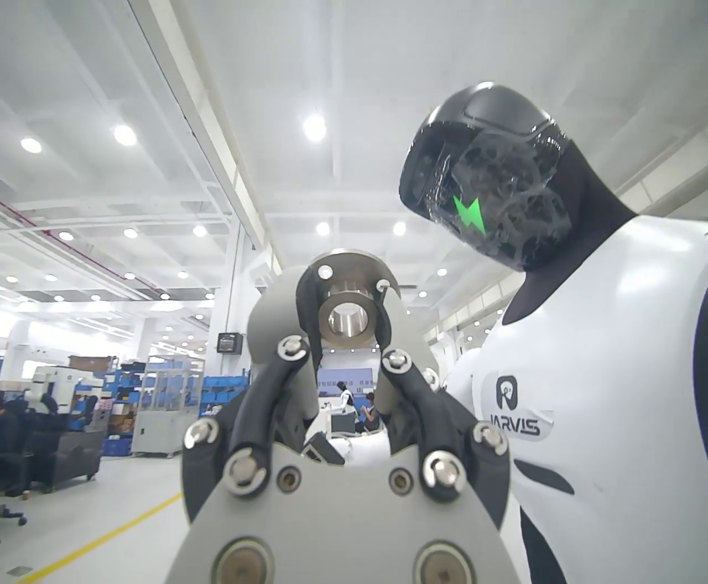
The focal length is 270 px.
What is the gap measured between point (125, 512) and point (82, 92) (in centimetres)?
576.8

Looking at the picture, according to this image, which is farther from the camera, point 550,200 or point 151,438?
point 151,438

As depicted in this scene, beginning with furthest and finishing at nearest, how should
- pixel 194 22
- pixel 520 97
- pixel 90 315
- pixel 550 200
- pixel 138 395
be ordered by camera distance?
pixel 90 315 > pixel 138 395 > pixel 194 22 > pixel 520 97 > pixel 550 200

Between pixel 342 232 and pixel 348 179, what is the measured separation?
1.46m

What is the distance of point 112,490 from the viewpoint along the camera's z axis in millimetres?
3015

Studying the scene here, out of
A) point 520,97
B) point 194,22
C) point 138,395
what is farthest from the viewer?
point 138,395

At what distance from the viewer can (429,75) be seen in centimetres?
377.1

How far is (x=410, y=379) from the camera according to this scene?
3.27 inches

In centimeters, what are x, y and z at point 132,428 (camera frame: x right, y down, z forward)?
(-410.3, 257.7, 484.9)

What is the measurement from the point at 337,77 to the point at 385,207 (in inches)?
106.23

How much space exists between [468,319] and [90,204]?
10.19m

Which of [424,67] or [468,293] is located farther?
[468,293]

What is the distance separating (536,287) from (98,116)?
635.0 cm

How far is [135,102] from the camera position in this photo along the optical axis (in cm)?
381.0

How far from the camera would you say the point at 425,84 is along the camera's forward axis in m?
3.89

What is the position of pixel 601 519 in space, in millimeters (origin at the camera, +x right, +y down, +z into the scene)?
(183, 160, 165)

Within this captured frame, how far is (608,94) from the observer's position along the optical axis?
3.72 m

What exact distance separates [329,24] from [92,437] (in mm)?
6364

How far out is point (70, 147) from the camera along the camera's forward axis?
440.3 centimetres

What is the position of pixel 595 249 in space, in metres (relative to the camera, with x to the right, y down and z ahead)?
(0.241, -0.044, 0.241)

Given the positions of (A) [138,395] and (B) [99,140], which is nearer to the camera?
(B) [99,140]

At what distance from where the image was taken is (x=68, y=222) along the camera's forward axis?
5486 millimetres

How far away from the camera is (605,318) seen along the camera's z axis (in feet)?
0.60
